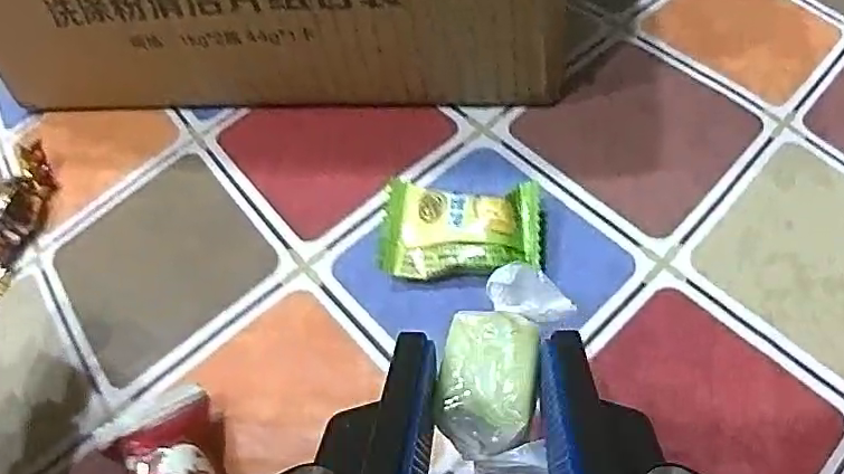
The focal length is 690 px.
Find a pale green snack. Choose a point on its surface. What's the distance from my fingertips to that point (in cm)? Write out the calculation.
Where the fingertips would meet: pixel (492, 357), depth ≈ 12.9 cm
Pale green snack: pixel (485, 392), depth ≈ 11.8 cm
Ahead = object depth − fingertip depth = 11.8 − 12.9 = -1.1 cm
Right of the fingertips ≈ -0.1 cm
Down from the fingertips ≈ 0.3 cm
Total distance = √(ahead² + right² + down²) = √((-1.1)² + (-0.1)² + 0.3²) = 1.1 cm
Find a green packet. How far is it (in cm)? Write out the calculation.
Pixel: (435, 231)
Edges: (380, 229), (542, 229)
Size in the image = 542 − 380 = 162 px
True size ≈ 4.6 cm
Distance from the camera = focal length × true size ÷ size in the image = 690 × 4.6 ÷ 162 = 19.6 cm
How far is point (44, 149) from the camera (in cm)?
24.2
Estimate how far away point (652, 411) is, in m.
0.165
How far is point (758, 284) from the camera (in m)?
0.187
